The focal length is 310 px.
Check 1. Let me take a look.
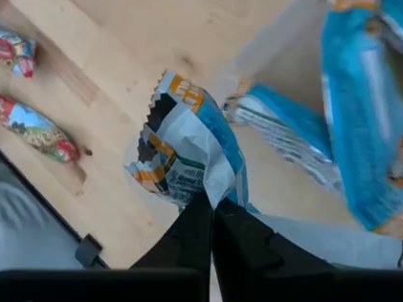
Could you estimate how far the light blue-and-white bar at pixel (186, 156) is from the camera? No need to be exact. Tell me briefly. Maybe 10 cm.
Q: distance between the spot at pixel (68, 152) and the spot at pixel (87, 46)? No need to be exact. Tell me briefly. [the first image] It's about 10 cm.
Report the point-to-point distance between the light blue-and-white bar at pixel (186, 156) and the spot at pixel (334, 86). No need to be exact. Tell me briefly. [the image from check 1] 9 cm or so.
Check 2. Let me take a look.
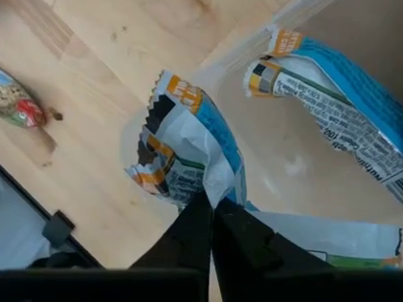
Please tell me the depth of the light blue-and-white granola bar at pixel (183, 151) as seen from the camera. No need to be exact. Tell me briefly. 10 cm from the camera.
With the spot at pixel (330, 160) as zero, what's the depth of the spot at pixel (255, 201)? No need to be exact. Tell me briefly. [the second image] About 3 cm further away.
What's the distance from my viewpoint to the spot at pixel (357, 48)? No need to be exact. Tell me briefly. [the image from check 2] 14 cm.
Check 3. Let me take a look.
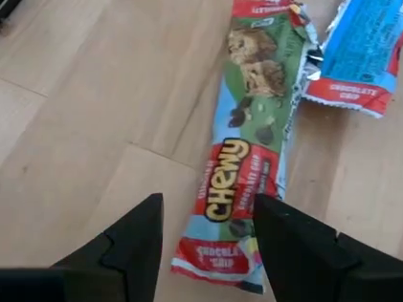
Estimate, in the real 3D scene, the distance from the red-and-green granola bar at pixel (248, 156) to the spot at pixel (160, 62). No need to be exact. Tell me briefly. I'd say 6 cm.
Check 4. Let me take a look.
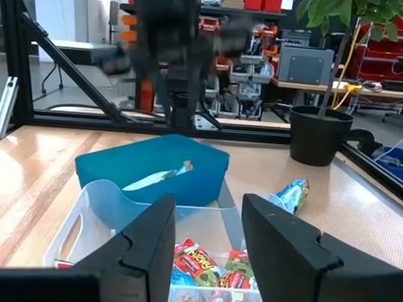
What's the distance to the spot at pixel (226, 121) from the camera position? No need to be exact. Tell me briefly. Its depth is about 77 cm.
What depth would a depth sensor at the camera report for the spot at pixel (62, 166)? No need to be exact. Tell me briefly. Close to 50 cm.
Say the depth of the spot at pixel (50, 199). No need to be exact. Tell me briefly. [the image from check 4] I'd say 40 cm.
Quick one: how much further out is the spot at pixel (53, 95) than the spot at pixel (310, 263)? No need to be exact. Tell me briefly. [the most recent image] Something like 335 cm.
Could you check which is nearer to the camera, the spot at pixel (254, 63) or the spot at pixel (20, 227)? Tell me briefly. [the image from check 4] It looks like the spot at pixel (20, 227) is nearer.
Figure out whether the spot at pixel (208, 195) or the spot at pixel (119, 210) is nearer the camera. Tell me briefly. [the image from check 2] Going with the spot at pixel (208, 195).
